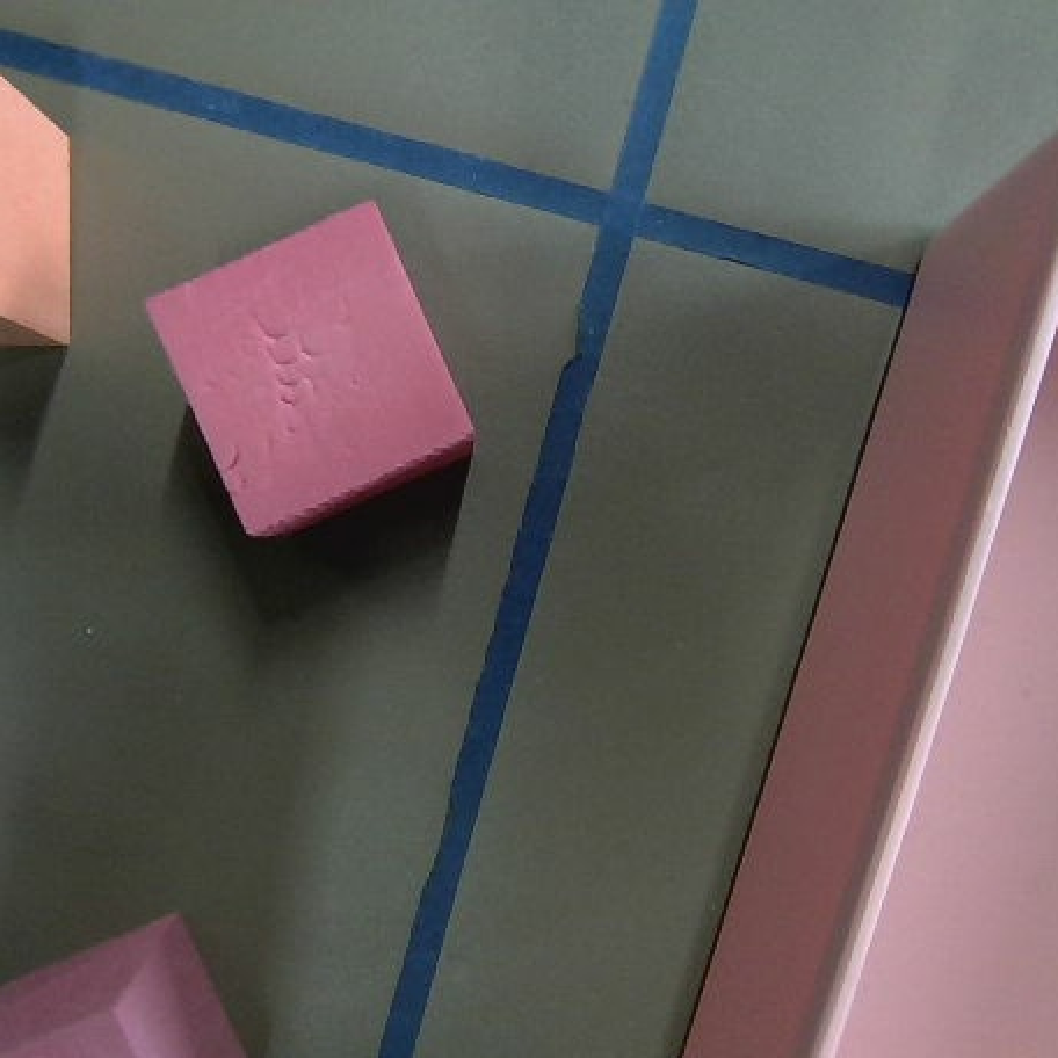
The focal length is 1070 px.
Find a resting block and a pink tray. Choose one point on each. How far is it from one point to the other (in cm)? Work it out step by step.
Resting block: pixel (302, 349), depth ≈ 24.4 cm
Pink tray: pixel (973, 926), depth ≈ 30.9 cm
Difference across the image ≈ 24.0 cm
Depth difference = 30.9 - 24.4 = 6.5 cm
Straight-line distance = sqrt(difference across the image^2 + depth difference^2) = sqrt(24.0^2 + 6.5^2) = 24.9 cm
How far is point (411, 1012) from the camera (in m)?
0.31
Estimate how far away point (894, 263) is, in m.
0.30
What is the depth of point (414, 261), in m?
0.30
